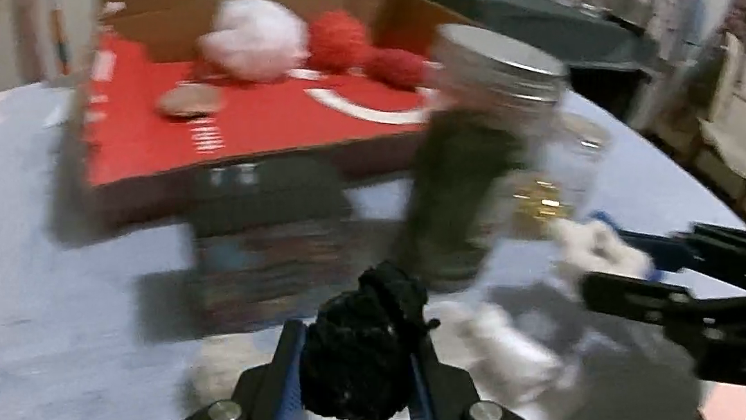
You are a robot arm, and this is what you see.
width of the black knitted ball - 2.7cm
